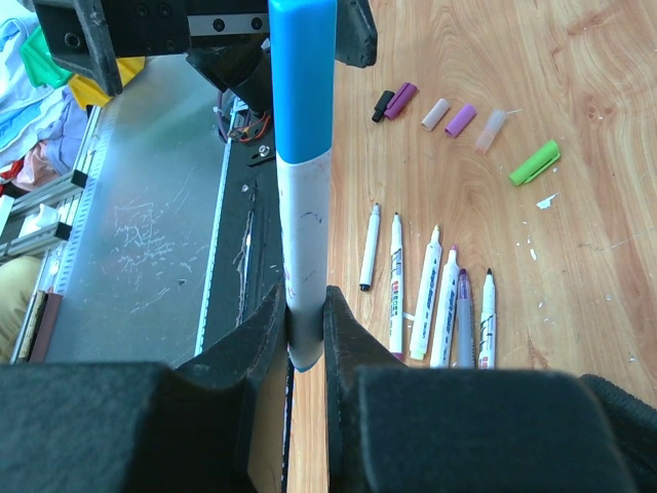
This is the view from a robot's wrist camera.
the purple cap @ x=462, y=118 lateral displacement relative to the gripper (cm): right: 13
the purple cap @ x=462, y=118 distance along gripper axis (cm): 24
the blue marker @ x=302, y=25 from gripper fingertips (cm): 10
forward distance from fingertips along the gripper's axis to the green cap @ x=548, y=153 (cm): 17
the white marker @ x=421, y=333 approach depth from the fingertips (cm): 7
